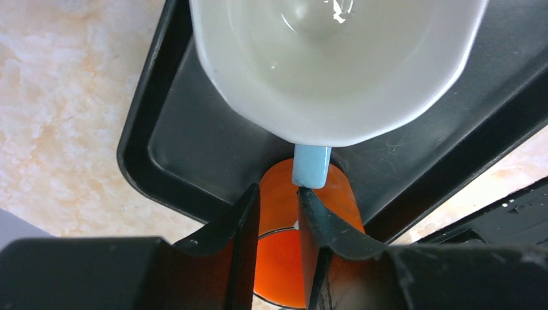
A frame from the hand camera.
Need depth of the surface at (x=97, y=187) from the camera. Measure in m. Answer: 0.275
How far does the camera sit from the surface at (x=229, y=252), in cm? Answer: 6.7
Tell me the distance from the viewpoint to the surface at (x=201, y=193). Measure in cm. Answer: 26.3
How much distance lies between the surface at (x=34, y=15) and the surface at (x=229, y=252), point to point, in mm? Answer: 235
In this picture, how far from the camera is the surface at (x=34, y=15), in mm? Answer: 193
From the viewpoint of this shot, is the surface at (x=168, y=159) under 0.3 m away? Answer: Yep.
